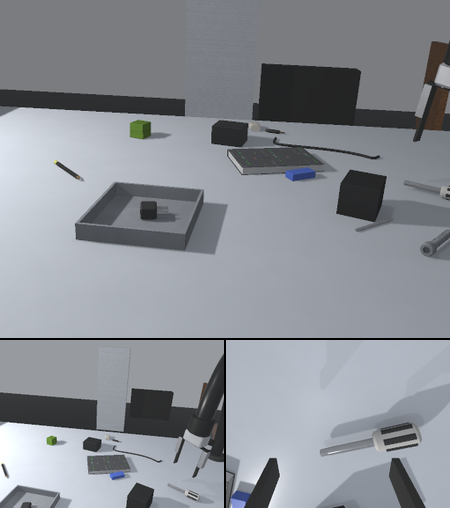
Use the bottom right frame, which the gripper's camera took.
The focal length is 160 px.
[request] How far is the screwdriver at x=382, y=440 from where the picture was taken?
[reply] 0.169 m.
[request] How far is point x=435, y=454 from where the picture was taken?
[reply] 0.198 m.
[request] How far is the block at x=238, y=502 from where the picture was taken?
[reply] 0.264 m.
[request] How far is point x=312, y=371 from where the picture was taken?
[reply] 0.159 m.
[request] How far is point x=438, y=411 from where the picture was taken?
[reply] 0.169 m.
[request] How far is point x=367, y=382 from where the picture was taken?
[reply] 0.160 m.
